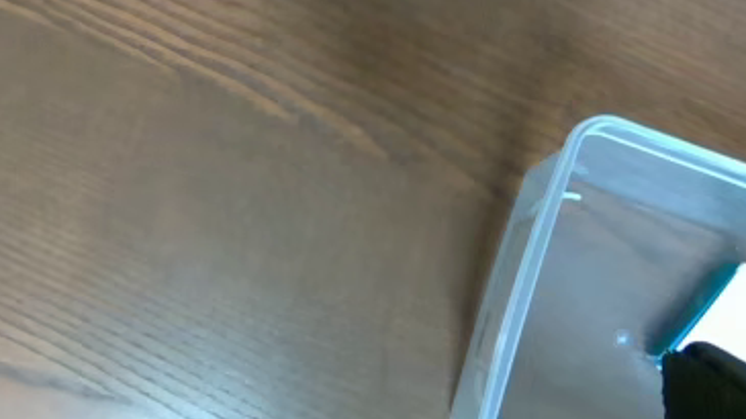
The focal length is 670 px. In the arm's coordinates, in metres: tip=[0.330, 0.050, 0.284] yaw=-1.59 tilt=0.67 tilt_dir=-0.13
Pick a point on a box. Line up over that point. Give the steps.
Box: pixel (640, 211)
Spot straight below the gripper: (298, 304)
Error right in the picture ~ 0.207 m
Error up in the picture ~ 0.057 m
Picture right, in the arm's axes = (cos(yaw), sin(yaw)) = (cos(-1.59), sin(-1.59)) = (-0.019, -1.000)
Picture up, in the arm's axes = (-sin(yaw), cos(yaw)) = (1.000, -0.019)
Move = error right * picture right + error up * picture up = 0.207 * (-0.019, -1.000) + 0.057 * (1.000, -0.019) = (0.053, -0.208) m
New position = tip + move = (0.330, 0.050) + (0.053, -0.208) = (0.383, -0.158) m
Distance to move = sqrt(0.053**2 + (-0.208)**2) = 0.215 m
Lined up to begin with (within 0.02 m)? 0.215 >= 0.02, so no
